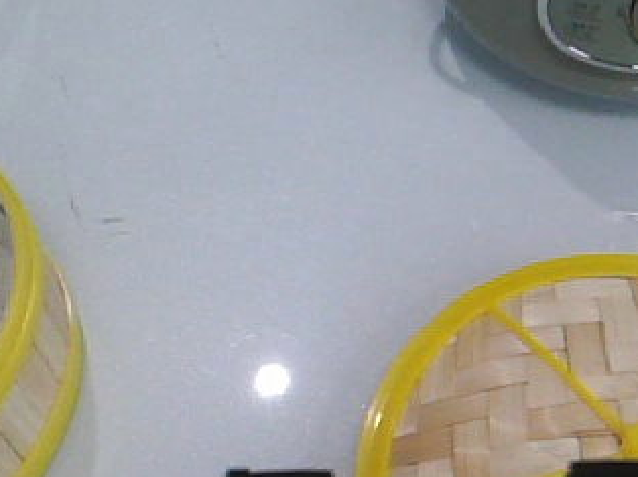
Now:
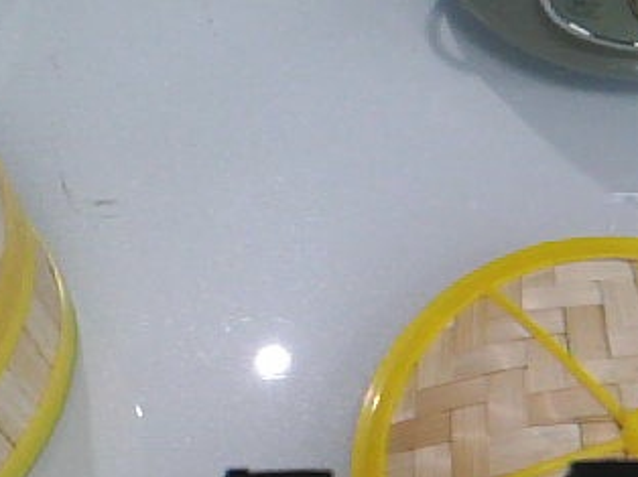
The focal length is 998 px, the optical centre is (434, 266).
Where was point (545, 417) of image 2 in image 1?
[545, 431]
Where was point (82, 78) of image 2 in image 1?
[90, 98]
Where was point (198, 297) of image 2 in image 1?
[203, 313]
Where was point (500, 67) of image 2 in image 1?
[501, 89]
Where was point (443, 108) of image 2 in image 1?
[445, 129]
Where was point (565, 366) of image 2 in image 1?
[565, 381]
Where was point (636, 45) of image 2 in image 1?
[635, 68]
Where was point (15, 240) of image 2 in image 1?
[26, 257]
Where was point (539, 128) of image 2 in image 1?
[539, 149]
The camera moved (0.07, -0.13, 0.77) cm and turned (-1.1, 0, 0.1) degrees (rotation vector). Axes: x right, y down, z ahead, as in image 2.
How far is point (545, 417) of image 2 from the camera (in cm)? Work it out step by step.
Same point in image 1: (545, 431)
Lens distortion: small
Without the rotation = (545, 431) rotated by (1.1, 0, -0.1) degrees = (545, 411)
Shift in y = 411 − 417 = -6 px, too small to triangulate
Depth by eye ≈ 38.2 cm
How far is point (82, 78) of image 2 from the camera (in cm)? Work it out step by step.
Same point in image 1: (90, 98)
Lens distortion: small
Without the rotation = (90, 98) rotated by (1.1, 0, -0.1) degrees = (89, 79)
Shift in x = 89 − 82 = 7 px, too small to triangulate
Depth by eye ≈ 54.2 cm
